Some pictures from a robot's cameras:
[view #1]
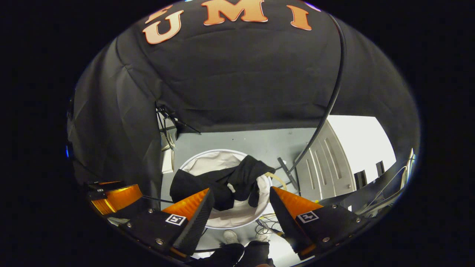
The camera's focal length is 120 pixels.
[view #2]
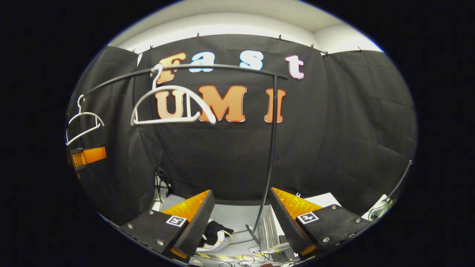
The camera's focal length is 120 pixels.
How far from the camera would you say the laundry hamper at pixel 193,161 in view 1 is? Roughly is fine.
Approximately 48 centimetres.
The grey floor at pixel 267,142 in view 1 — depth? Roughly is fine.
The grey floor at pixel 267,142 in view 1 sits about 118 centimetres away.
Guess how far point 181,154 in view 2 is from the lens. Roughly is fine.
That's 107 centimetres.
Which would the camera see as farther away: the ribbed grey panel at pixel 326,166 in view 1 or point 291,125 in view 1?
Point 291,125 in view 1 is deeper.
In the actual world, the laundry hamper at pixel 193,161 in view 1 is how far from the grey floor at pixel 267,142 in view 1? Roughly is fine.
Around 85 centimetres.
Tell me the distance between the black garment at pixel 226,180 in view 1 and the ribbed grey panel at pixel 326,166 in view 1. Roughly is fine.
Just about 52 centimetres.
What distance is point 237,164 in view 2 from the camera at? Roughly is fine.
It's 111 centimetres away.
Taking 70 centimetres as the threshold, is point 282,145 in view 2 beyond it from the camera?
yep
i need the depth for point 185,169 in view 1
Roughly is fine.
It's 45 centimetres away.
